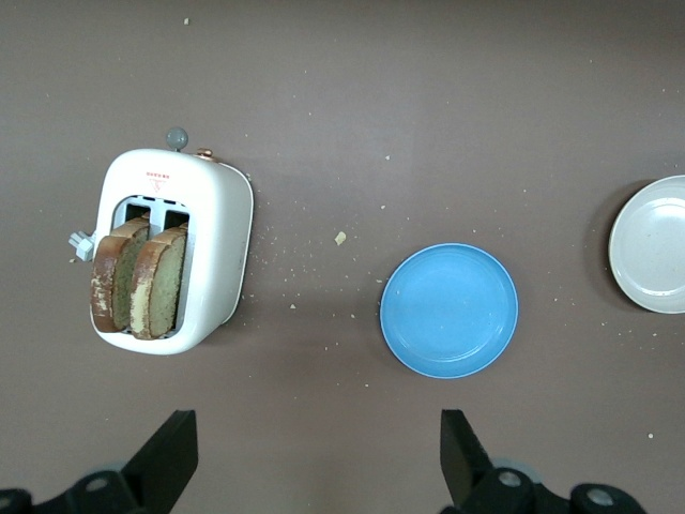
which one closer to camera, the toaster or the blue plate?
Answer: The toaster
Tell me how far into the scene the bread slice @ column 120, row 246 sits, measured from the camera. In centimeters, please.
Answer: 38.7 cm
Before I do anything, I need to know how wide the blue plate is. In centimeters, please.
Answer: 19.9 cm
